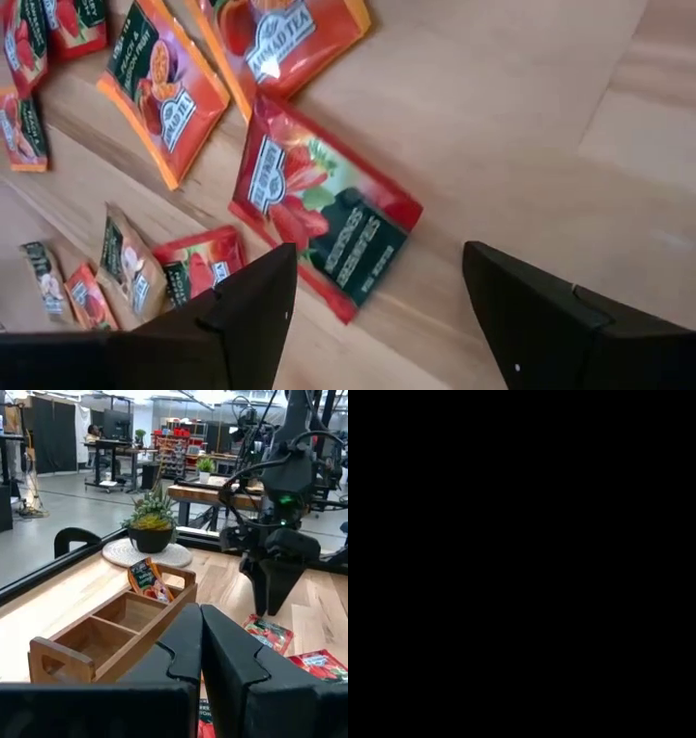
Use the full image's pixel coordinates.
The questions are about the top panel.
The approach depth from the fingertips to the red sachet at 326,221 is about 2.4 cm.
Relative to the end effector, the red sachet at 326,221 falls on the left.
